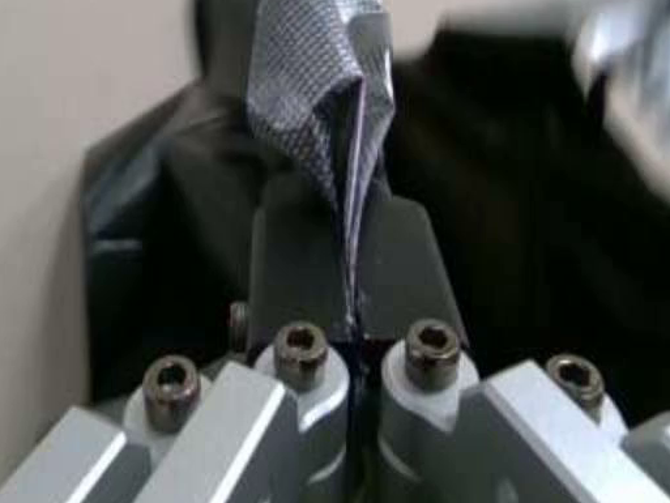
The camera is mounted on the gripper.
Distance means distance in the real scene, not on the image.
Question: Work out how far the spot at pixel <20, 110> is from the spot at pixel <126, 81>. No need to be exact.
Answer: 6 cm

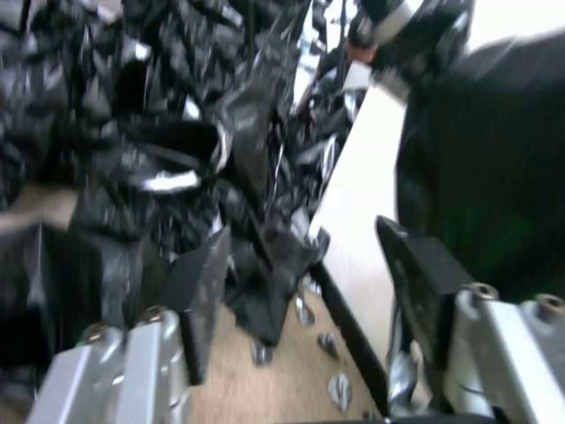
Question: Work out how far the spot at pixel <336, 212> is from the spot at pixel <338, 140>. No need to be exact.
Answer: 17 cm

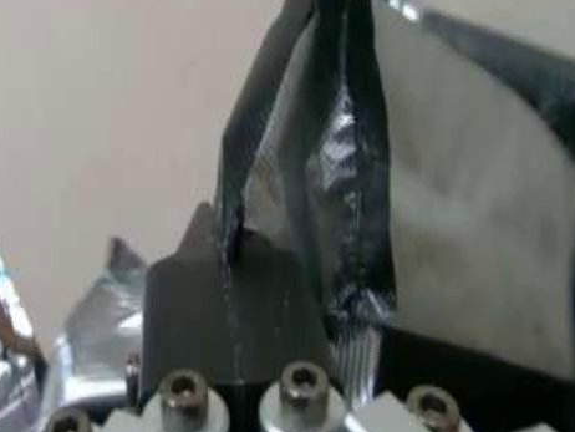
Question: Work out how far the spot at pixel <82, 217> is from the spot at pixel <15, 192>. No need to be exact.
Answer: 13 cm

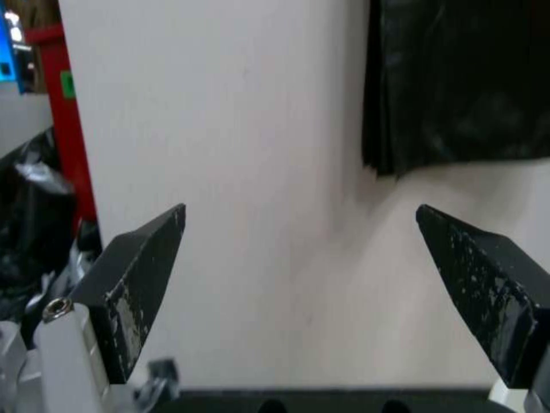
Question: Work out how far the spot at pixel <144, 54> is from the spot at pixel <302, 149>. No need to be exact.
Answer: 27 cm

